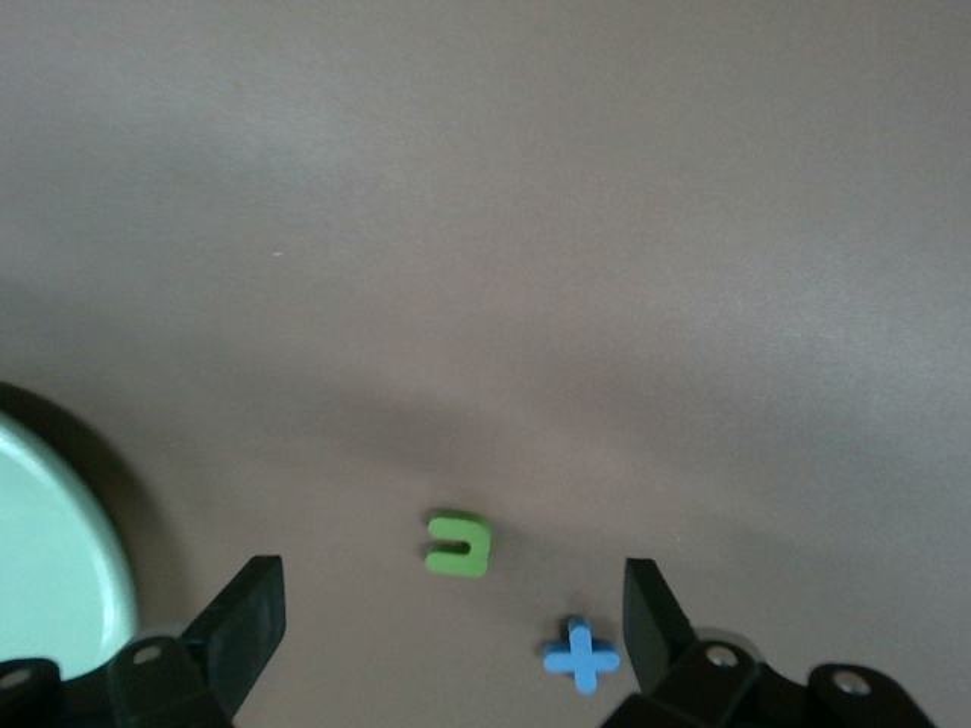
Operator: In the direction the gripper is pointing, how far off is the green plate at column 69, row 613?
Robot: 0.075 m
Operator: Before approaching the green plate at column 69, row 613, how far must I move horizontally and vertically to be lined up?
Robot: left: 0.166 m and down: 0.046 m
